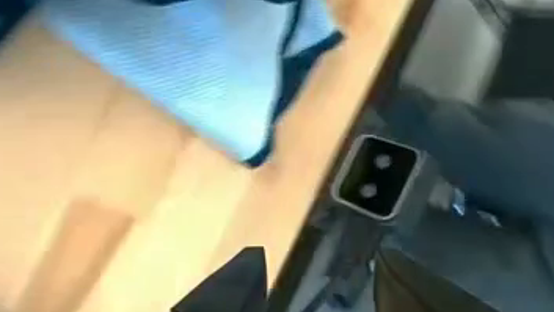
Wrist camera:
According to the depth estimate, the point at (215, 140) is 24.7 centimeters from the camera.
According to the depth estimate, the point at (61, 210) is 20.8 centimeters from the camera.
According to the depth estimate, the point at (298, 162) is 28.7 centimeters from the camera.
